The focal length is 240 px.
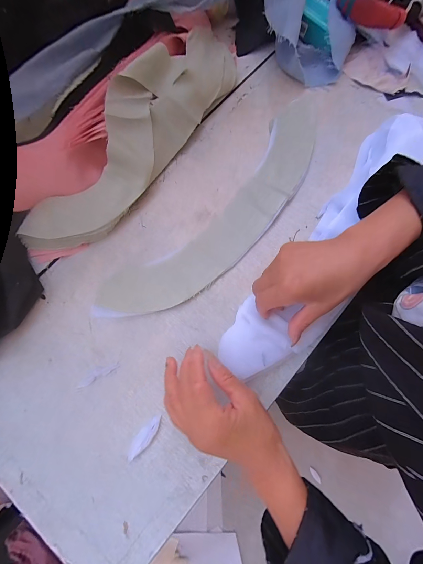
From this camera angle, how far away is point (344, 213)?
0.31 meters

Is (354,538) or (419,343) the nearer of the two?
(419,343)

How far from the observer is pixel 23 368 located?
30.8 centimetres

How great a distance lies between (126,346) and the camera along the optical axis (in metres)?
0.31

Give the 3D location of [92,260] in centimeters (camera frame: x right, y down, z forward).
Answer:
(-16.6, -3.0, 33.2)

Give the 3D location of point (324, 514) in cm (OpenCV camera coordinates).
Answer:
(10.0, 20.6, 21.1)

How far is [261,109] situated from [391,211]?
0.898ft

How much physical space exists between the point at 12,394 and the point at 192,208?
337mm

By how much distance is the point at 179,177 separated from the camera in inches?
14.12

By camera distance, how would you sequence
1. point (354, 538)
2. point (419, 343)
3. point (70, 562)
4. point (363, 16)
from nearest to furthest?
point (419, 343) < point (354, 538) < point (70, 562) < point (363, 16)

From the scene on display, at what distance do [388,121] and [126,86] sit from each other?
1.233 ft

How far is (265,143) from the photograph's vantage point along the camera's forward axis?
1.185 ft

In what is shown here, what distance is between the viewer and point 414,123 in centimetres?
35.0

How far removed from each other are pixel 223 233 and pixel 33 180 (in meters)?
0.26

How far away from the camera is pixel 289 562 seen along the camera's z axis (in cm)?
19.9

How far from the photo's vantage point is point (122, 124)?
1.031ft

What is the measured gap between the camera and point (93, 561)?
0.868 feet

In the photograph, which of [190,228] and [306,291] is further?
[190,228]

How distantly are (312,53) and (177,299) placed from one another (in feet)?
1.46

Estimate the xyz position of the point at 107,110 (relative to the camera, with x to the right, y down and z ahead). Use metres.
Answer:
(-0.137, -0.227, 0.315)

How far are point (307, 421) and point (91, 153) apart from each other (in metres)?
0.51

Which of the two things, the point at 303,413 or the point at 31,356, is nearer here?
the point at 31,356

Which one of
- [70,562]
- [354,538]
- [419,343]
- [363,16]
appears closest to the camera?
[419,343]
